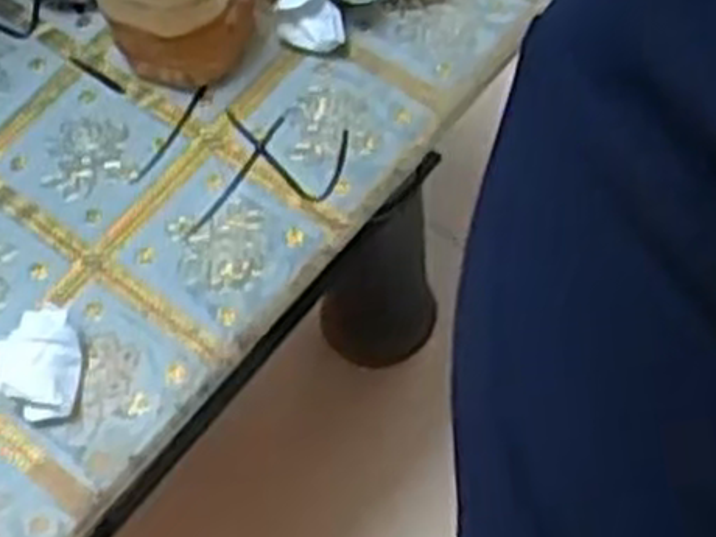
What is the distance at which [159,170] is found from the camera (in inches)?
26.67

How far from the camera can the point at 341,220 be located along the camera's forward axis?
65.3 centimetres

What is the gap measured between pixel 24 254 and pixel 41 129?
0.081m

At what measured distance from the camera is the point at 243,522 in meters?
1.044

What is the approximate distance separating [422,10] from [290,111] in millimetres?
107

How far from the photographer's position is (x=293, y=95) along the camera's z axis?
0.692 meters

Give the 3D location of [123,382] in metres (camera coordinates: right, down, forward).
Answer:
(-0.120, 0.058, 0.615)

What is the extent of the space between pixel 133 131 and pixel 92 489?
213 millimetres

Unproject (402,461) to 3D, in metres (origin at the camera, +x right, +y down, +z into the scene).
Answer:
(0.040, 0.176, 1.102)

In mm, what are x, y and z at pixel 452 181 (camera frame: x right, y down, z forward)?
(85, -79, 1079)

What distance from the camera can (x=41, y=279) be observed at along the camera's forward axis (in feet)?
2.144

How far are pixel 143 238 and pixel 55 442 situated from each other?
12.2 cm

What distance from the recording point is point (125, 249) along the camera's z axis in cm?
65.4

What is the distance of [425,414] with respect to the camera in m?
1.110

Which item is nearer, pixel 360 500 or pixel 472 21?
pixel 472 21

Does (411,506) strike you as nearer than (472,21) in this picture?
No

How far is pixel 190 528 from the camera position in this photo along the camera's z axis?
1.027 metres

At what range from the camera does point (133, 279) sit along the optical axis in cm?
64.5

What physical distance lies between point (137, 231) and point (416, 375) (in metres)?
0.494

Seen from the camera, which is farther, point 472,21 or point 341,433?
point 341,433

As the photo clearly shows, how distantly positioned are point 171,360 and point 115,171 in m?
0.126
